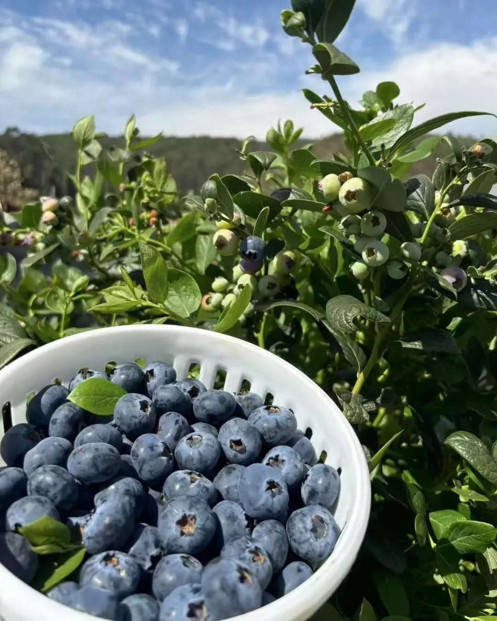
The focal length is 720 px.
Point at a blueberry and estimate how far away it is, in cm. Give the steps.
Pixel: (111, 573)
Edges: (81, 568), (139, 577)
Size in pixels = √((139 − 81)² + (577 − 568)²) = 59 px
Physical size ≈ 1.6 cm
Distance = focal length × physical size ÷ size in pixels = 720 × 1.6 ÷ 59 = 19.5 cm
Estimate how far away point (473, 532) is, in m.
0.227
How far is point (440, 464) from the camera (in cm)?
27.9
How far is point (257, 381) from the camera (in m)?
0.267
